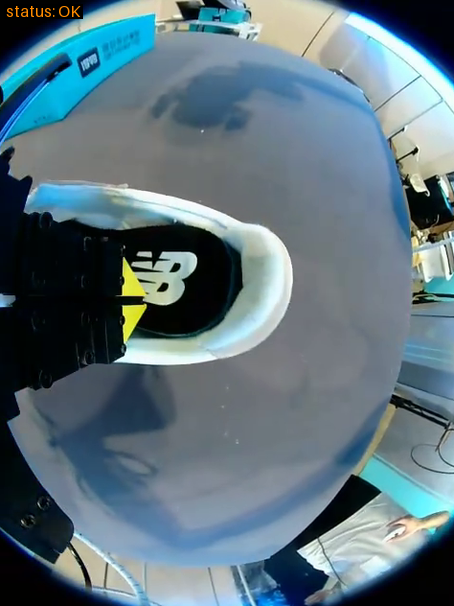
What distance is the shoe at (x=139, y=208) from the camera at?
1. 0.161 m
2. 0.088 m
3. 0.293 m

2

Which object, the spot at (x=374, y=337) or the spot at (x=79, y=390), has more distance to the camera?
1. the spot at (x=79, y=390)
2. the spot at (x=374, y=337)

2

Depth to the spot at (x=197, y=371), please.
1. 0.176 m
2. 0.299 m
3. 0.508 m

1

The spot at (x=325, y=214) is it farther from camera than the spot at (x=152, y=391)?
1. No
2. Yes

2

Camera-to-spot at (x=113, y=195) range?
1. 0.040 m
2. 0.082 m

2

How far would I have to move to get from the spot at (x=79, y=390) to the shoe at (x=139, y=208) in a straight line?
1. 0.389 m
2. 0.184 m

2

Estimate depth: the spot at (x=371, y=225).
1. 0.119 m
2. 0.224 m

2

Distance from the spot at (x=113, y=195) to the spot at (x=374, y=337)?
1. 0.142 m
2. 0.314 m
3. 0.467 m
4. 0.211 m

2

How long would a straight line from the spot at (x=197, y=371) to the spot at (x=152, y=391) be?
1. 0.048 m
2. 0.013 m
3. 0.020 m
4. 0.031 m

1

